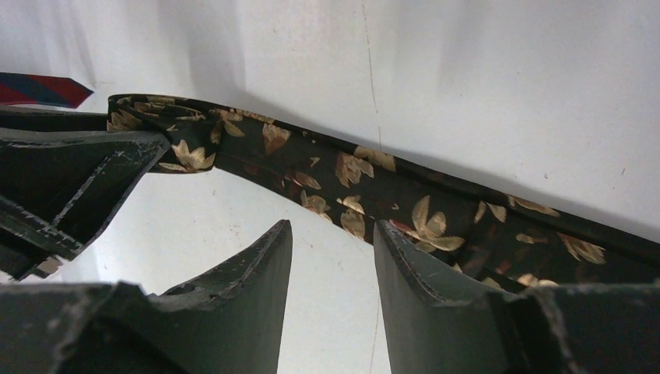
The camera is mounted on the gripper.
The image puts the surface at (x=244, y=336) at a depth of 7.6 cm.
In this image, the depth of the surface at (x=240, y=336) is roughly 7.3 cm.
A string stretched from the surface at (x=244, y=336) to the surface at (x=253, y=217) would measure 20.1 cm.
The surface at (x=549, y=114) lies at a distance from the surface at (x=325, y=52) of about 13.2 cm.
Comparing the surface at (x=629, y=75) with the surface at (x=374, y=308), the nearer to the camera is the surface at (x=629, y=75).
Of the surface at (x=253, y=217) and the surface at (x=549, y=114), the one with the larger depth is the surface at (x=253, y=217).
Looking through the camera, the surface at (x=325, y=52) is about 21.4 cm away.
